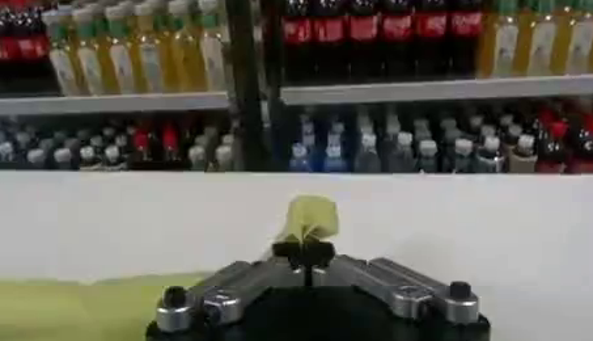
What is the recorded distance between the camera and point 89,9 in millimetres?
970

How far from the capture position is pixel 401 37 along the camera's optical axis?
91.4 centimetres

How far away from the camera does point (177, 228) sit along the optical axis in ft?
1.310

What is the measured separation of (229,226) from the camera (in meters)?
0.399

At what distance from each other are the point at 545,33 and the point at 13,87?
3.987ft

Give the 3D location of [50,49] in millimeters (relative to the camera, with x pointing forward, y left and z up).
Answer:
(992, 574, 282)

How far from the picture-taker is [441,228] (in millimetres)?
378

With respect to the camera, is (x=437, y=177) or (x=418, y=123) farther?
(x=418, y=123)

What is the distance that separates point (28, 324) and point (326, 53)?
796 millimetres

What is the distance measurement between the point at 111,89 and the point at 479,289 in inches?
37.30

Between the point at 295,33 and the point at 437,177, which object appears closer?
the point at 437,177

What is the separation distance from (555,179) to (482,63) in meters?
0.568

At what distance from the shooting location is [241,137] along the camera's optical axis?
2.992 ft

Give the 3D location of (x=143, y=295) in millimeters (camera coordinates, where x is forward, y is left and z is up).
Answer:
(304, 107, -87)

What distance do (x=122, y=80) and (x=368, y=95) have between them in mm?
569

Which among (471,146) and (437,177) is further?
(471,146)

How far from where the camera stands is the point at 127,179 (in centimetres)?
49.1

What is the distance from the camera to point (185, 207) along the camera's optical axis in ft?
1.413

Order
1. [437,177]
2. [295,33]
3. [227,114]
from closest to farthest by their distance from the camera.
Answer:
[437,177]
[295,33]
[227,114]

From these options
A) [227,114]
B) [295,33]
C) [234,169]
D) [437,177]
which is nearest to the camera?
[437,177]

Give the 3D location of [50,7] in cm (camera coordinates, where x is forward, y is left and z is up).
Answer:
(100.3, 58.3, 38.5)

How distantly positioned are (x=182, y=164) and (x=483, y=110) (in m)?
0.793

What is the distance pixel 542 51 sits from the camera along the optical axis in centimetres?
89.8
